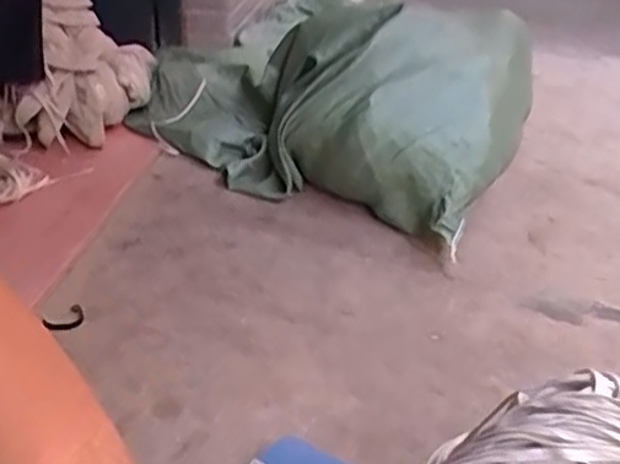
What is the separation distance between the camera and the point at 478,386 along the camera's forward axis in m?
1.081

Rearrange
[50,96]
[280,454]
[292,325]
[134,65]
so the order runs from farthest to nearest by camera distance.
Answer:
[134,65] → [50,96] → [292,325] → [280,454]

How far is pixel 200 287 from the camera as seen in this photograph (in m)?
1.266

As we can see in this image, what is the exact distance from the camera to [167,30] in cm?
235.2

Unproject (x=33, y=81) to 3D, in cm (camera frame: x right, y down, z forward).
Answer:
(-61.4, -33.4, 165.9)

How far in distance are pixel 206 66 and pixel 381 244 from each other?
2.738 feet

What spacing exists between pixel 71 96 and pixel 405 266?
0.856m

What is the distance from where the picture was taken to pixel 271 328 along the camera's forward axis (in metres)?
1.183

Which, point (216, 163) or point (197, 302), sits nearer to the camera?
point (197, 302)

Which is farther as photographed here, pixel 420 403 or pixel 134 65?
pixel 134 65

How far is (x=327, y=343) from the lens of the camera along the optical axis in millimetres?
1186

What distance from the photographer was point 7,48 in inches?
65.80

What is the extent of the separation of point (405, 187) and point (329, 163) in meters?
0.174

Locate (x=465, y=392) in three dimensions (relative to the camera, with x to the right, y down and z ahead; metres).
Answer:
(0.222, 0.228, 1.076)

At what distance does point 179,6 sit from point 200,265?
1.287 m

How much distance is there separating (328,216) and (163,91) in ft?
2.091

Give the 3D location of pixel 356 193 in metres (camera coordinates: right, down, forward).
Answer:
(0.095, -0.079, 1.528)

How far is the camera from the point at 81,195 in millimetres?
1578

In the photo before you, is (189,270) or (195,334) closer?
(195,334)

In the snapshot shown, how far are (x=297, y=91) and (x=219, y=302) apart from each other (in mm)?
656

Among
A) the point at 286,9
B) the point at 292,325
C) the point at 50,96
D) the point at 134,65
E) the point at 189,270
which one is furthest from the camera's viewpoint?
the point at 286,9

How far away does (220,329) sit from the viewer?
1.107 meters

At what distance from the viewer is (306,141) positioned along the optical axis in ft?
5.046
